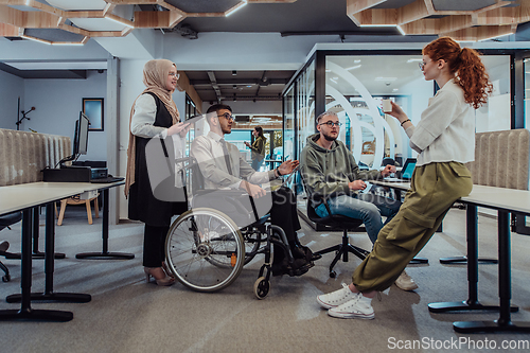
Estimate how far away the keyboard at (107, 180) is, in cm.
255.7
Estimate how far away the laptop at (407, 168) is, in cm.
293.6
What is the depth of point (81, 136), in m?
2.605
